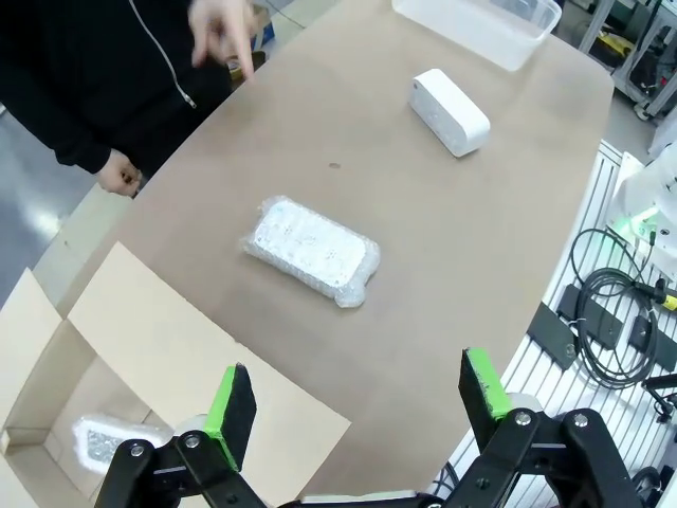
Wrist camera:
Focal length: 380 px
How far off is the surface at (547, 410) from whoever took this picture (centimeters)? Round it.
about 56 cm
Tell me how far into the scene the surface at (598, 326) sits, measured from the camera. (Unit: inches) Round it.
about 23 in
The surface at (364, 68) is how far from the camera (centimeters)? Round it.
about 62 cm
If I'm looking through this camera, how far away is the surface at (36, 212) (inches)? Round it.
about 64 in
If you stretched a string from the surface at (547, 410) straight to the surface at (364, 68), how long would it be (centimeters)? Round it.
about 69 cm
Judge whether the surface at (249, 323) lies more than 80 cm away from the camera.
no
